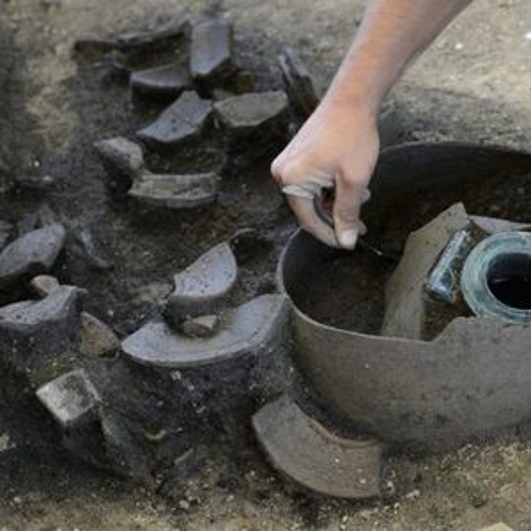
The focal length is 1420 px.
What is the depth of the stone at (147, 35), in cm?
375.4
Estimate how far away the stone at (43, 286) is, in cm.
288.1
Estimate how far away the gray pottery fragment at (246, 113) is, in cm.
328.7
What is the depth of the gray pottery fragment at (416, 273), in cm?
274.4
